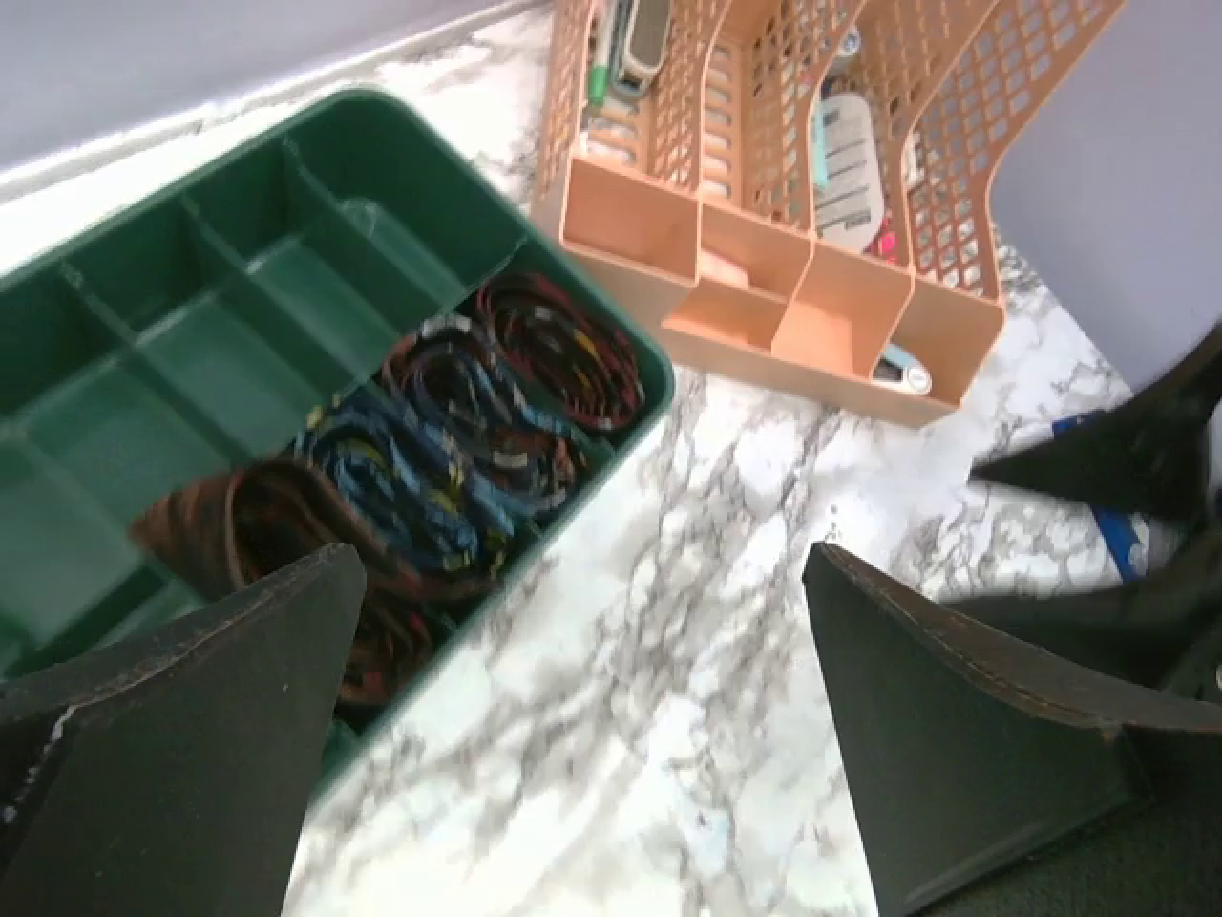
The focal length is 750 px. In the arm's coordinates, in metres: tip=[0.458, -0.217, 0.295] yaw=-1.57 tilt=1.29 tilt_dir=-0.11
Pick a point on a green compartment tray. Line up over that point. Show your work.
Green compartment tray: at (172, 342)
Spot straight below the gripper: (434, 674)
Offset right in the image ~ -0.142 m
Offset up in the image ~ 0.171 m
Image right, in the arm's axes = (cos(yaw), sin(yaw)) = (cos(-1.57), sin(-1.57)) = (0.001, -1.000)
Image up, in the arm's axes = (-sin(yaw), cos(yaw)) = (1.000, 0.001)
Move = offset right * image right + offset up * image up = -0.142 * (0.001, -1.000) + 0.171 * (1.000, 0.001) = (0.171, 0.142) m
Target = tip + move = (0.458, -0.217) + (0.171, 0.142) = (0.629, -0.075) m
Distance to move = sqrt(0.171**2 + 0.142**2) = 0.222 m
Lined up before the move (within 0.02 m)? 0.222 >= 0.02, so no
